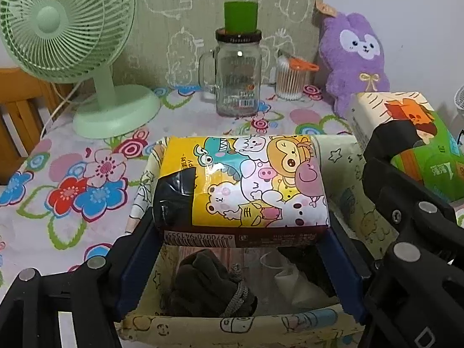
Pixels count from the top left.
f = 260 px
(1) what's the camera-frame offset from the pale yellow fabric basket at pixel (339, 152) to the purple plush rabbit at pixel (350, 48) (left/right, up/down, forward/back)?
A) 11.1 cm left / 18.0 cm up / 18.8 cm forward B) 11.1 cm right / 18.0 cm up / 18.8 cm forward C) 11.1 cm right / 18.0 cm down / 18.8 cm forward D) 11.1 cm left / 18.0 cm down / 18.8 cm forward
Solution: B)
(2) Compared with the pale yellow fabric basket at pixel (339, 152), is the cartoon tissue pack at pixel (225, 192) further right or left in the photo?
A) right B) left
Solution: B)
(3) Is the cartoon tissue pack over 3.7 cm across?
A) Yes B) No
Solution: A)
